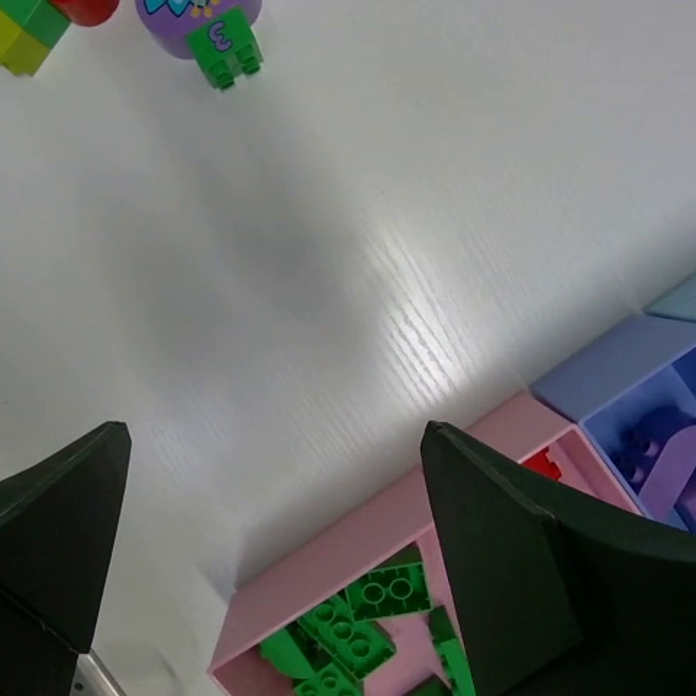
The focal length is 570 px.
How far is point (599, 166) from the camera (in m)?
0.306
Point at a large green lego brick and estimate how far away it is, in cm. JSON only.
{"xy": [392, 590], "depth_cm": 33.0}
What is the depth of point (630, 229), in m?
0.310
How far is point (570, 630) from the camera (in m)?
0.077
